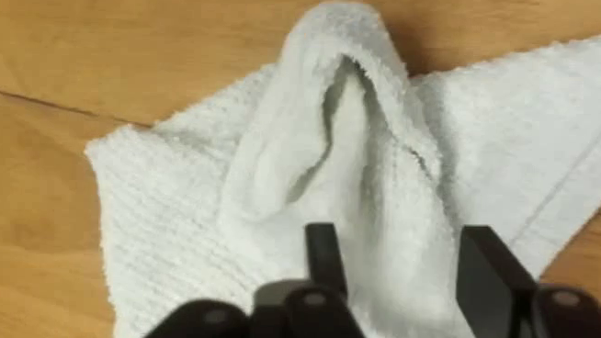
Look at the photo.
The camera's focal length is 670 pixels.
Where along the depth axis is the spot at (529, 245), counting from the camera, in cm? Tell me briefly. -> Roughly 23.5 centimetres.
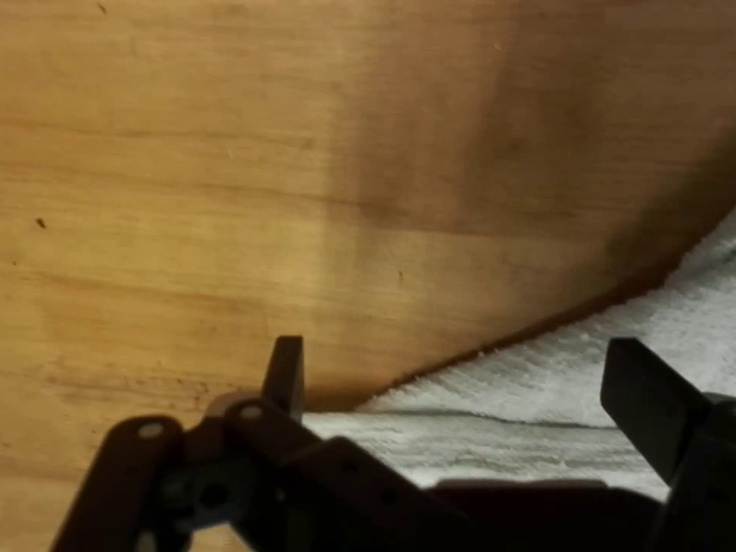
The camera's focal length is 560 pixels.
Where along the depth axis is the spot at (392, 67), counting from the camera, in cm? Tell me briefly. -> Roughly 18.8 centimetres.
